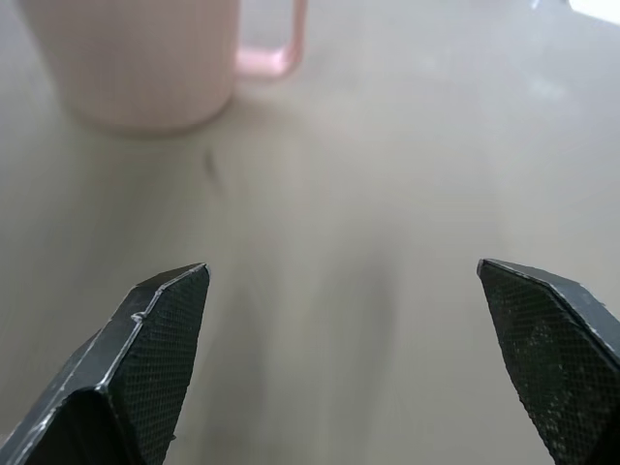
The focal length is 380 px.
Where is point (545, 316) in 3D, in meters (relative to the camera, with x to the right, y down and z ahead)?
(0.046, 0.016, 0.072)

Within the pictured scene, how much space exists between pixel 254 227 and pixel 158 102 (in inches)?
2.80

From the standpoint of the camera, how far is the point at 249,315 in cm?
11.8

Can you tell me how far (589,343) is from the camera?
0.202 feet

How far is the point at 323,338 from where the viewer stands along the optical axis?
119 millimetres

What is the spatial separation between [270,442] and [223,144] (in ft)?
0.369

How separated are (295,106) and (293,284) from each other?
0.091 m

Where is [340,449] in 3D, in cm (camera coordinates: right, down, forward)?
(1.0, 5.8, 10.2)

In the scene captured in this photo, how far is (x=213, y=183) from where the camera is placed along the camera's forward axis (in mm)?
148

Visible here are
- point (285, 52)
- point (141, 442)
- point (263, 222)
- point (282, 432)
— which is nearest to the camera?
point (141, 442)

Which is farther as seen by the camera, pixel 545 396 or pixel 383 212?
pixel 383 212

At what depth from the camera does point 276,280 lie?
0.128 metres

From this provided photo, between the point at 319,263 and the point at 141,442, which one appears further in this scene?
the point at 319,263

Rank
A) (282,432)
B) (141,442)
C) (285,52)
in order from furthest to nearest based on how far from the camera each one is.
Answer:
1. (285,52)
2. (282,432)
3. (141,442)

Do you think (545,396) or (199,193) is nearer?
(545,396)

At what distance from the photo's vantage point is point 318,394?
0.108m

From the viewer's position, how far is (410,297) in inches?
5.18

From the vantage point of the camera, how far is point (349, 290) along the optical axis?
131 mm

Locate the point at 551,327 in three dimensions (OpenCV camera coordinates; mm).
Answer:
(46, 18, 70)

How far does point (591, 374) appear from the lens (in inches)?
2.42

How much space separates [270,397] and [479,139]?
157 mm

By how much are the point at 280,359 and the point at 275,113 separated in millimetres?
110

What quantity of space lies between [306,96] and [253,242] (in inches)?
3.35
